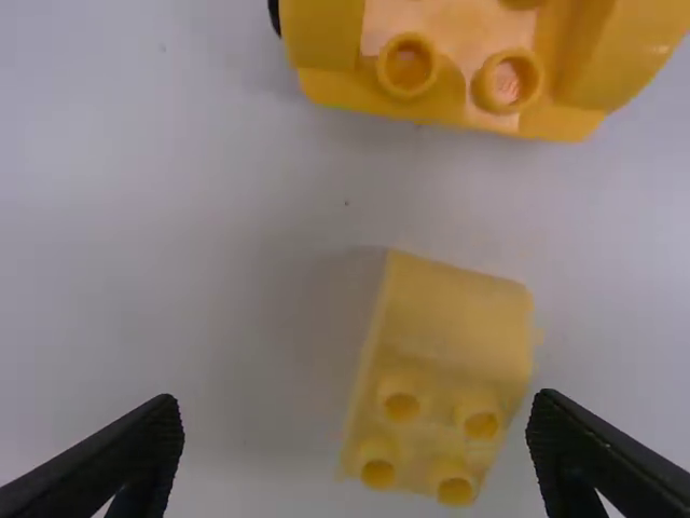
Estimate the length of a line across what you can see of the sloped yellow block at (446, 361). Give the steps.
Actual size: about 4.9 cm
Edges: (413, 492), (470, 271)
Size in pixels = sqrt((470 - 413)^2 + (492 - 271)^2) = 228 px
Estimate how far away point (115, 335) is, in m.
0.11
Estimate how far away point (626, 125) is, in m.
0.09
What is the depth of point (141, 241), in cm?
9.8
